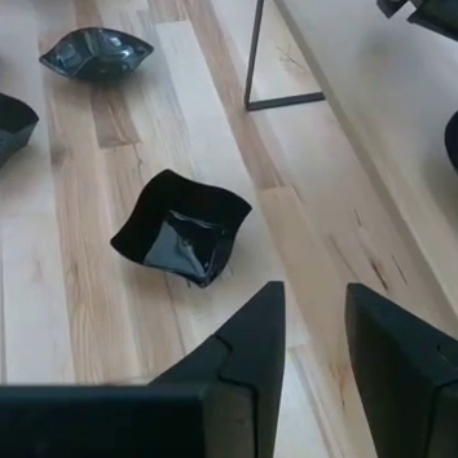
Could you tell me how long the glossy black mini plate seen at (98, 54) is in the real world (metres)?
0.104 meters
